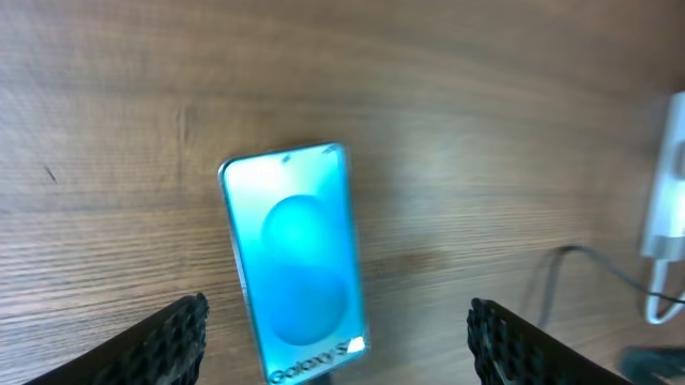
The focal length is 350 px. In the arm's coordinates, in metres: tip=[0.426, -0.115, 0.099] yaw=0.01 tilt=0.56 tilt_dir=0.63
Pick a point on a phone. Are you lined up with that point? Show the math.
Phone: at (286, 186)
Where the gripper would land: (253, 231)
Error right in the image ≈ 0.017 m
Error up in the image ≈ 0.024 m
Image right, in the arm's axes = (cos(yaw), sin(yaw)) = (cos(0.01), sin(0.01)) = (1.000, 0.010)
Image up, in the arm's axes = (-sin(yaw), cos(yaw)) = (-0.010, 1.000)
Move = error right × image right + error up × image up = 0.017 × (1.000, 0.010) + 0.024 × (-0.010, 1.000) = (0.017, 0.024) m
Goal = tip + move = (0.426, -0.115) + (0.017, 0.024) = (0.443, -0.091) m
Distance to move = √(0.017² + 0.024²) = 0.029 m
Lined up (within 0.02 m)? 0.029 ≥ 0.02, so no
